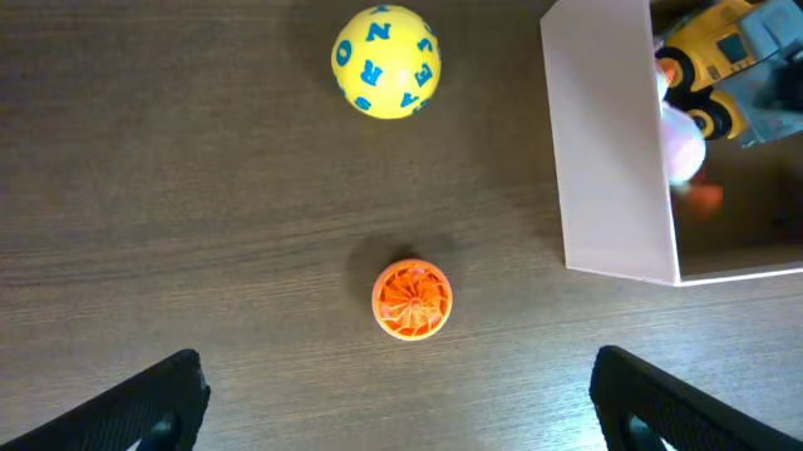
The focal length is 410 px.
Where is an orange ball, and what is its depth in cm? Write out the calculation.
Position in the image: (413, 298)
Endpoints: (412, 258), (412, 340)
Span in pixels = 340 - 258 = 82 px
Actual span ≈ 5.2 cm
Distance = focal length * actual span / span in pixels = 410 * 5.2 / 82 = 26.0 cm
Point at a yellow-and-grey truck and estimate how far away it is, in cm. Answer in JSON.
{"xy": [722, 51], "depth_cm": 26.0}
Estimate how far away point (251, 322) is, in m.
0.27
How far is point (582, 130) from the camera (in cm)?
26.1
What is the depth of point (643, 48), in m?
0.20
